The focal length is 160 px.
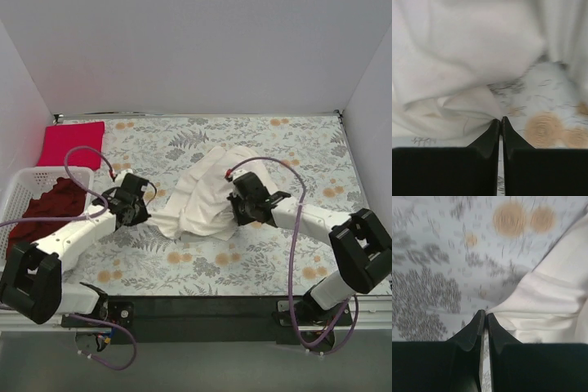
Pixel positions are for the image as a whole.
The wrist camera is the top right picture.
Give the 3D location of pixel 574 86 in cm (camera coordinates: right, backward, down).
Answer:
(8.9, -16.1, -1.2)

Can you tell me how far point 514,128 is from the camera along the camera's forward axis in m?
0.181

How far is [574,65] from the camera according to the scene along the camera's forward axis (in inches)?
5.54

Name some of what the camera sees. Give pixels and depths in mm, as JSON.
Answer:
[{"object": "shirt", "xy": [462, 61], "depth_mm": 132}]

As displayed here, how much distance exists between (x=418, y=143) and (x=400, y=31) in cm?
12.1

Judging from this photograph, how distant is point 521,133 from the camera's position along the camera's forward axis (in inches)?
7.15

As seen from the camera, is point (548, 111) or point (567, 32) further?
point (548, 111)

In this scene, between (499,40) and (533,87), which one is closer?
(499,40)

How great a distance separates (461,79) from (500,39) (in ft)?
0.152

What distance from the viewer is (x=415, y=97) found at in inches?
5.62

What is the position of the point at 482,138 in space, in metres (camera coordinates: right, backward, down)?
(-0.004, -0.093, 0.024)

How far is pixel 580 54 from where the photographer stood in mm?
129

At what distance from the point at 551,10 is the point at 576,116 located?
0.112 metres

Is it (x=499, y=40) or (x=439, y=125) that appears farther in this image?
(x=439, y=125)

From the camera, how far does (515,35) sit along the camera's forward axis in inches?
4.81

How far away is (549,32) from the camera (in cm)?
12.4

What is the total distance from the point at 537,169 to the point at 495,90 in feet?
0.468

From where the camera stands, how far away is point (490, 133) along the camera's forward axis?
10.3 centimetres
